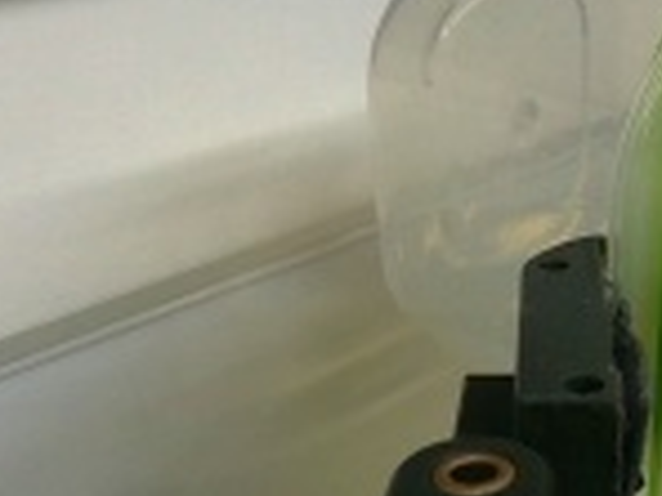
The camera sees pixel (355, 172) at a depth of 22.9 centimeters.
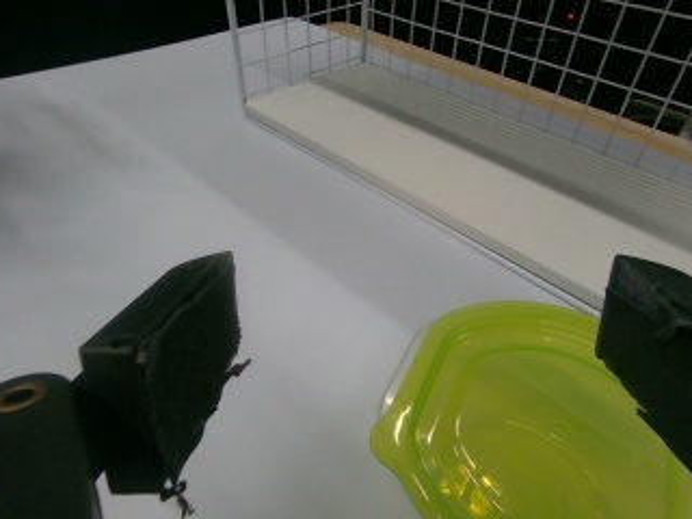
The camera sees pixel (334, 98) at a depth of 42.8 centimeters.
